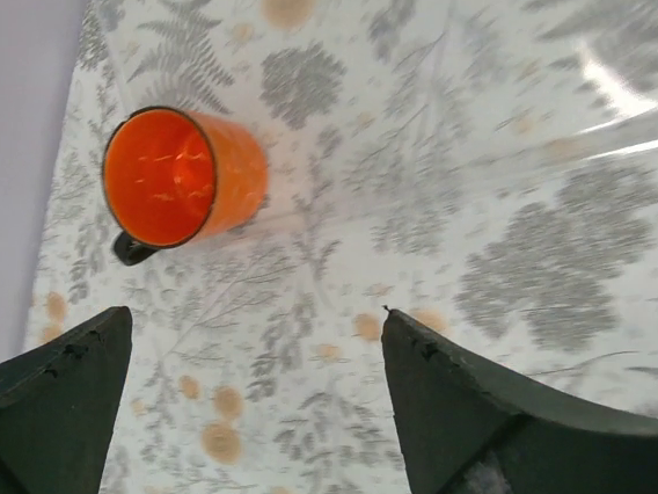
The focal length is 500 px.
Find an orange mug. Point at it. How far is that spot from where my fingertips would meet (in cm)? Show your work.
Where the fingertips would meet: at (253, 320), depth ≈ 14.9 cm
Orange mug: at (184, 171), depth ≈ 38.6 cm
Forward = object depth − fingertip depth = 38.6 − 14.9 = 23.7 cm
Right of the fingertips ≈ -5.7 cm
Down from the fingertips ≈ -8.5 cm
Total distance = √(forward² + right² + down²) = √(23.7² + (-5.7)² + (-8.5)²) = 25.8 cm
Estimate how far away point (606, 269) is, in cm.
29.4
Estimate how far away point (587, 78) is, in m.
0.28
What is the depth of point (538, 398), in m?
0.08
